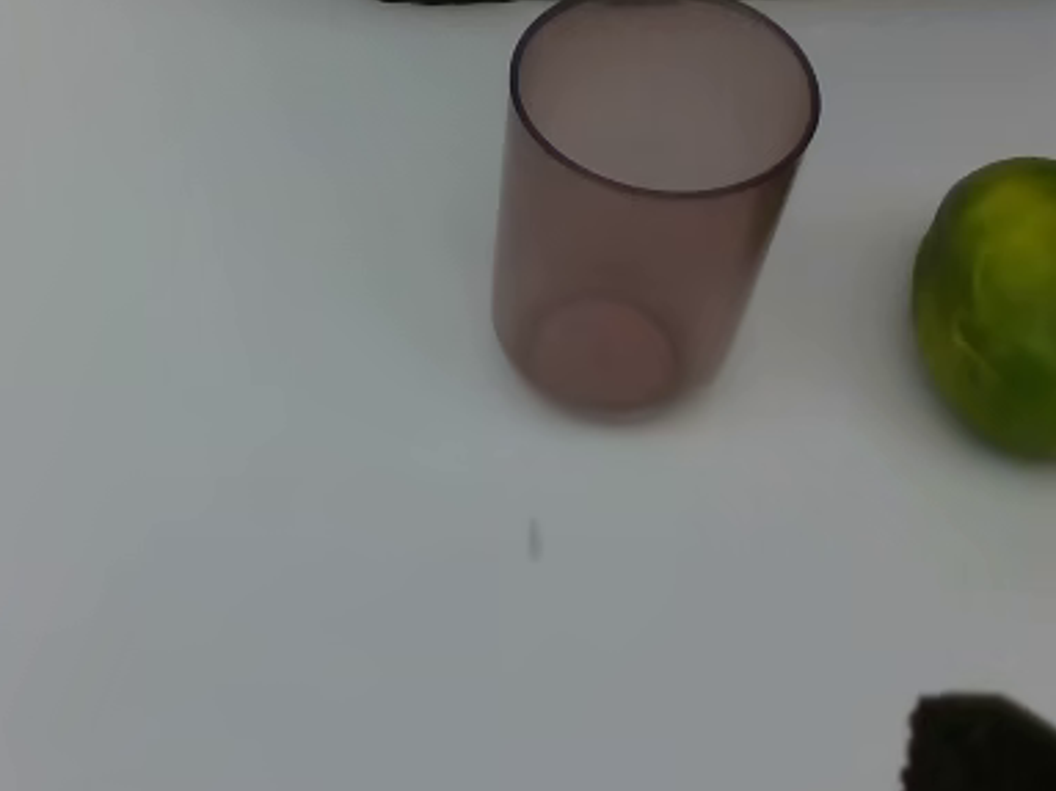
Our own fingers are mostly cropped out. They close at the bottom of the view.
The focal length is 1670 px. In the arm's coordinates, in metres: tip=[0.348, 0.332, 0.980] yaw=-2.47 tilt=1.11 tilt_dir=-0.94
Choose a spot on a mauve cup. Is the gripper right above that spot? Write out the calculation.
Mauve cup: pixel (654, 208)
Going straight down, the gripper lands: below the picture
Error right in the picture: about 0.078 m
Error up in the picture: about 0.196 m
Picture right, in the arm's axes = (cos(yaw), sin(yaw)) = (cos(-2.47), sin(-2.47)) = (-0.783, -0.622)
Picture up, in the arm's axes = (-sin(yaw), cos(yaw)) = (0.622, -0.783)
Move = error right * picture right + error up * picture up = 0.078 * (-0.783, -0.622) + 0.196 * (0.622, -0.783) = (0.061, -0.202) m
New position = tip + move = (0.348, 0.332) + (0.061, -0.202) = (0.409, 0.130) m
Distance to move = sqrt(0.061^2 + (-0.202)^2) = 0.211 m
Lined up (within 0.02 m)? 0.211 >= 0.02, so no
